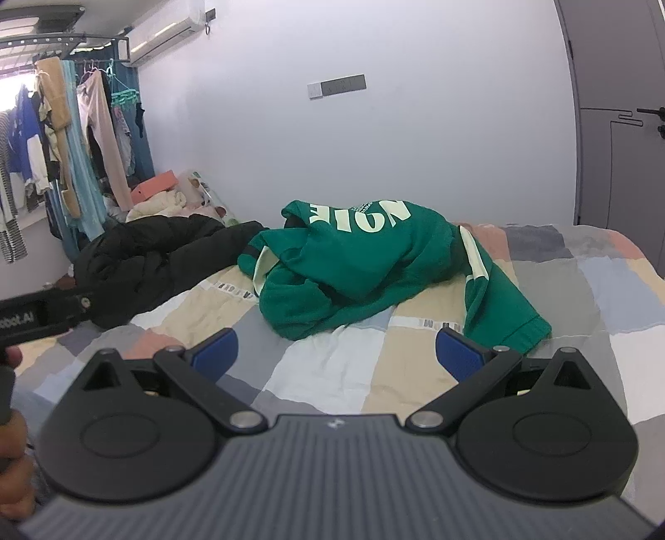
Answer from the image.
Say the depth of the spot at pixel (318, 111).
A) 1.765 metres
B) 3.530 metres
A)

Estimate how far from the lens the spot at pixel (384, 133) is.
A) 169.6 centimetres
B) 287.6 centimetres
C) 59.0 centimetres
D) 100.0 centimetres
A)

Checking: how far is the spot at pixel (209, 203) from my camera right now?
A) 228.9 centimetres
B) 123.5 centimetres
A)

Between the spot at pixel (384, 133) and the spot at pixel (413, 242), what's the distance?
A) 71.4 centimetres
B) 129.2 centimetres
B)

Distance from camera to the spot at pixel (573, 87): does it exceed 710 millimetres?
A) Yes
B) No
A)

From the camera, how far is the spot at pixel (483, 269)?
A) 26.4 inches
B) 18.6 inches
B)

